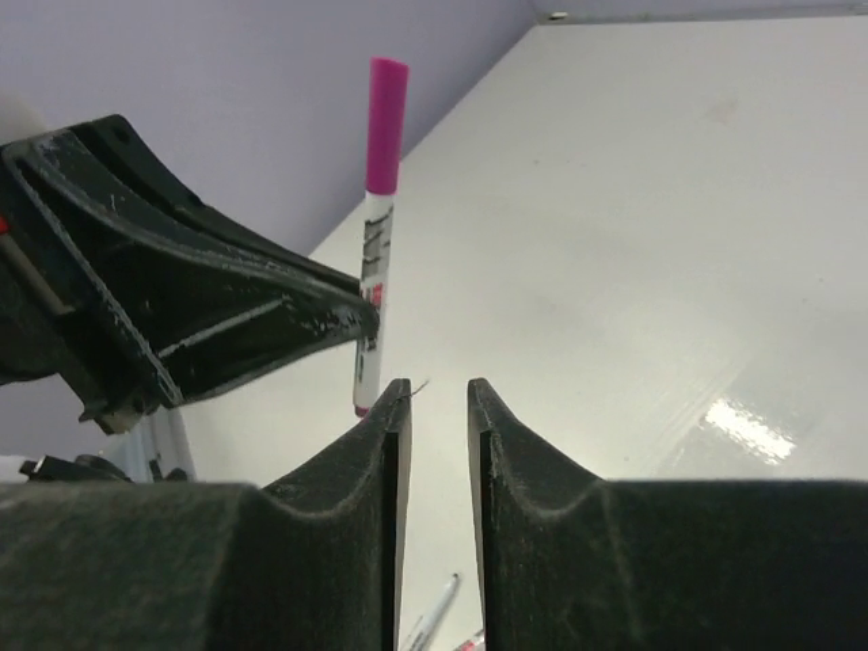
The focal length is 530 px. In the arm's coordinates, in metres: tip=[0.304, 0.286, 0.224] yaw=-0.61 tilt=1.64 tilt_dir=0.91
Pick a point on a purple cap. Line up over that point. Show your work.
Purple cap: pixel (389, 73)
Where the gripper would land: (650, 593)
Offset right in the picture ≈ 0.019 m, ignoring height (the point only appears left of the landing spot because of the viewpoint)
Offset up in the picture ≈ 0.073 m
Picture right, in the arm's axes = (cos(yaw), sin(yaw)) = (cos(-0.61), sin(-0.61)) = (0.820, -0.573)
Picture up, in the arm's axes = (-sin(yaw), cos(yaw)) = (0.573, 0.820)
Move = offset right × picture right + offset up × picture up = 0.019 × (0.820, -0.573) + 0.073 × (0.573, 0.820) = (0.057, 0.049) m
New position = tip + move = (0.304, 0.286) + (0.057, 0.049) = (0.361, 0.335) m
Length of the move = √(0.057² + 0.049²) = 0.075 m
Already lined up (within 0.02 m)? 0.075 ≥ 0.02, so no
